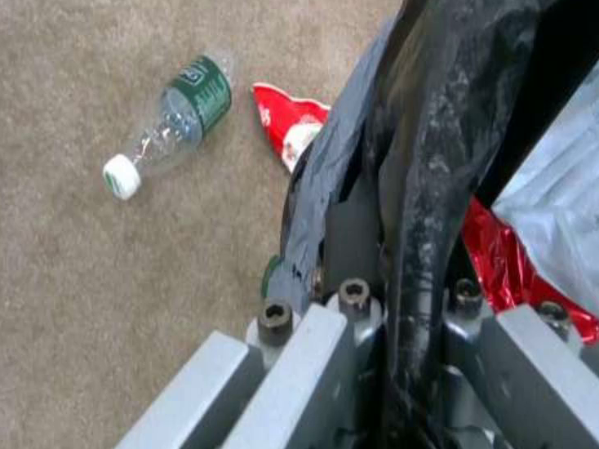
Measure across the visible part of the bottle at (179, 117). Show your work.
Real size ≈ 22.1 cm
Endpoints: (113, 194), (230, 59)
Apparent size = √((230 − 113)² + (194 − 59)²) = 179 px
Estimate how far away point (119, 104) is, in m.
0.45
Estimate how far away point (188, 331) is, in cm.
41.5
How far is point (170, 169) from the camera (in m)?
0.45
